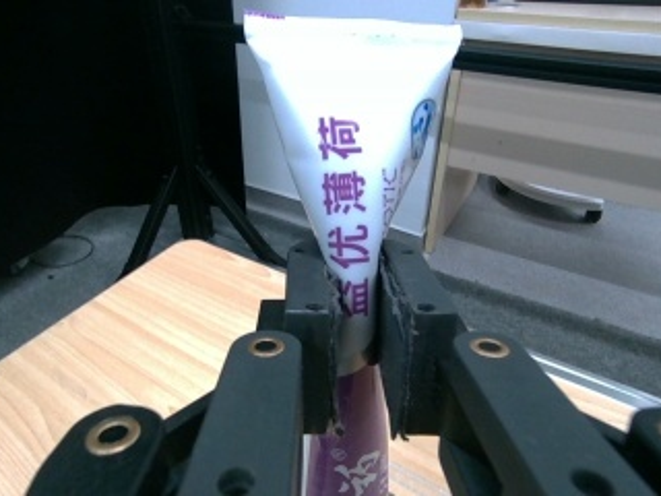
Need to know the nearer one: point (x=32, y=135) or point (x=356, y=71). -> point (x=356, y=71)
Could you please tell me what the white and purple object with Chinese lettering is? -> A squeeze tube.
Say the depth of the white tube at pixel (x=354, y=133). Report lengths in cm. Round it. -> 8 centimetres
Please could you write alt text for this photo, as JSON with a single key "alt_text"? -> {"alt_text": "A black gripper holding a white and purple tube with Chinese lettering upright beside a light wooden tabletop."}
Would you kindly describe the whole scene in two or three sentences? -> A black gripper is holding a white and purple tube printed with Chinese characters between its two jaws. Behind it is a light wood-grain tabletop, with a grey floor beyond. In the background there are black stand legs and dark material on the left, and pale furniture on the right.
